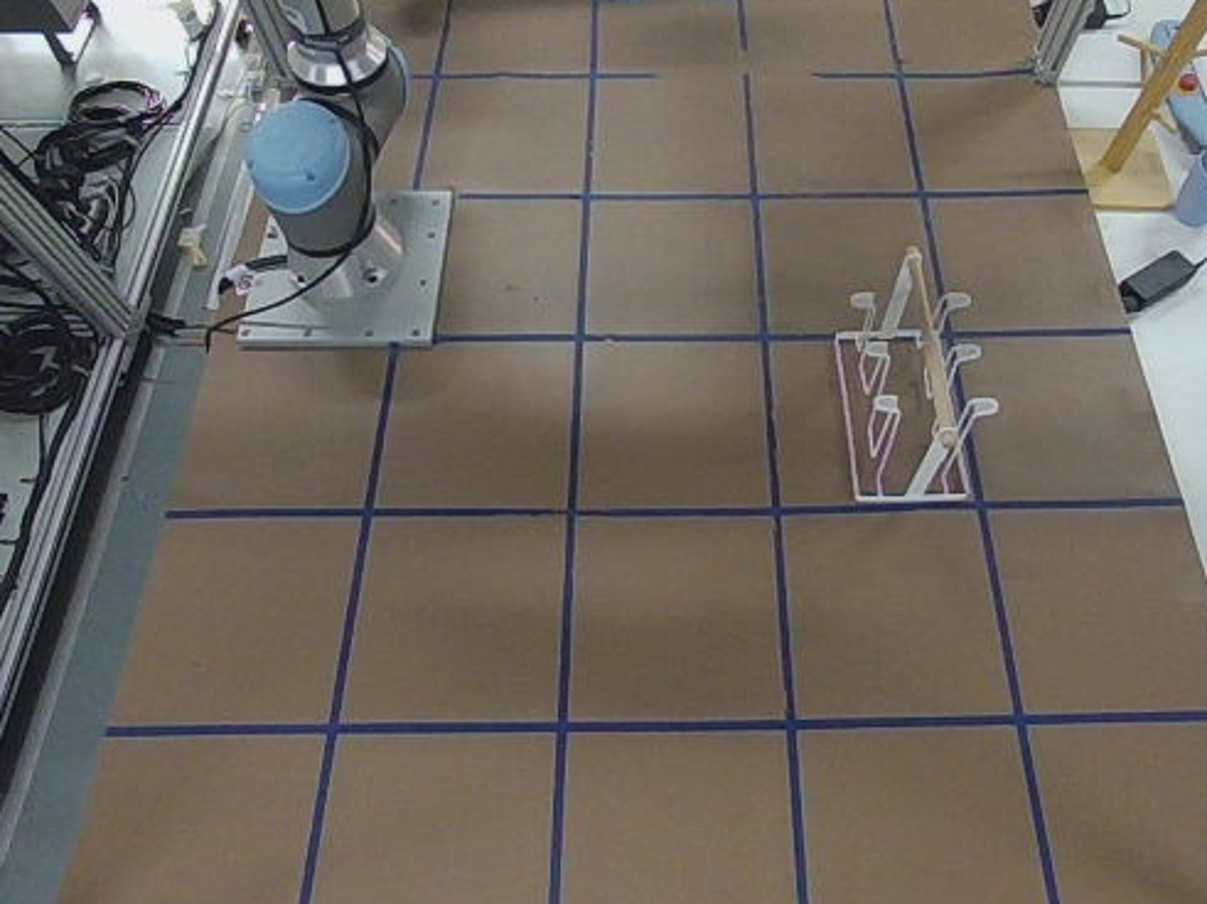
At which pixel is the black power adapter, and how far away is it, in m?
(1161, 276), 1.290 m
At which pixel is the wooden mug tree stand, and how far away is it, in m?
(1127, 165), 1.398 m
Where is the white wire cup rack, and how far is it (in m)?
(908, 418), 1.111 m
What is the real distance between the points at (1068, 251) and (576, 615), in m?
0.82
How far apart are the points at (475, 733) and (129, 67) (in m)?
2.22
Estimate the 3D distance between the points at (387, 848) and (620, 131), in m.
0.98
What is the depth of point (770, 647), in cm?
98.1
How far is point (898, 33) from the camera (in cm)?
146.2
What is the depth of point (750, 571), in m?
1.02
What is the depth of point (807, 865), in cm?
88.0
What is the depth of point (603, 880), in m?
0.87
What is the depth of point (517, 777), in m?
0.92
